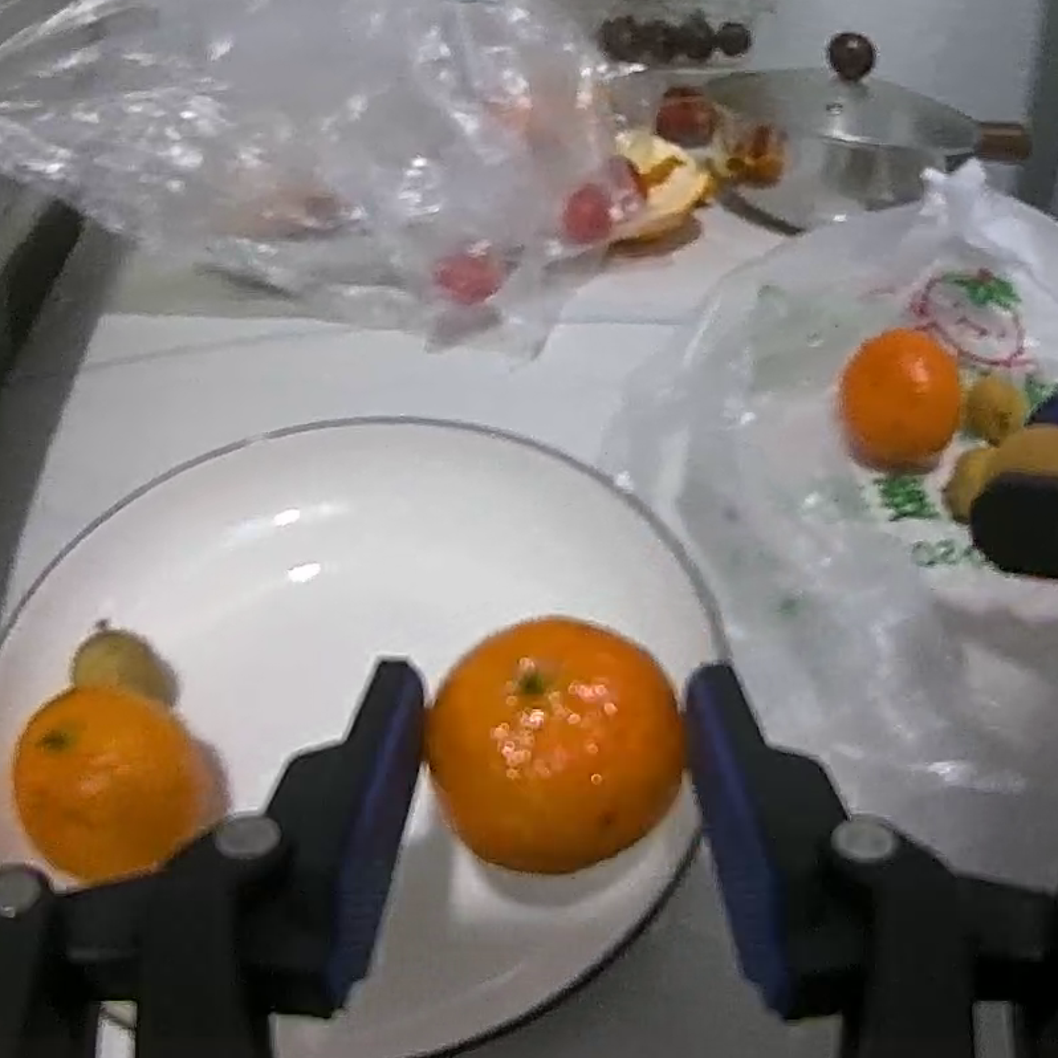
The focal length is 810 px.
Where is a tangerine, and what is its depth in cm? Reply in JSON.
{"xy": [556, 743], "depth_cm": 10.7}
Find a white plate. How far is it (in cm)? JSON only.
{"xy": [317, 544], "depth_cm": 22.5}
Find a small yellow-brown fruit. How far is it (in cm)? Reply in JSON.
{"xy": [125, 663], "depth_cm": 17.0}
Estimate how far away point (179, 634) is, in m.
0.20
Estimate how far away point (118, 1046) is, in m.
0.12
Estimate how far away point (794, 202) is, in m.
0.40
